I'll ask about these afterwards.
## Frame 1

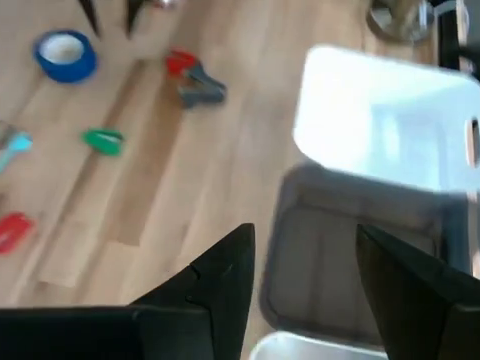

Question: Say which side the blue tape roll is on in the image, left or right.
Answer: Left

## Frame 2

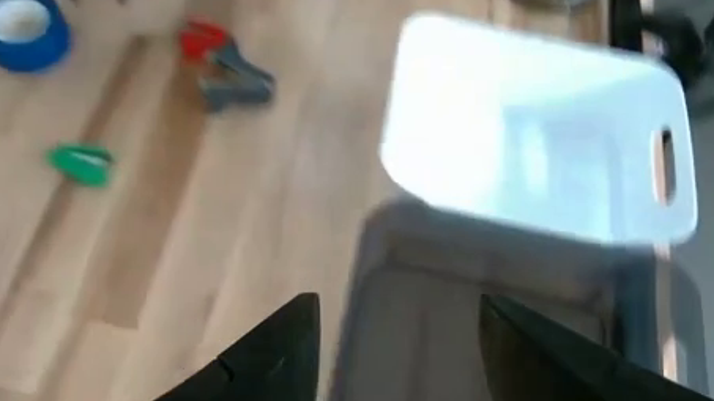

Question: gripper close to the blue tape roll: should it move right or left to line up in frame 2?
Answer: Left

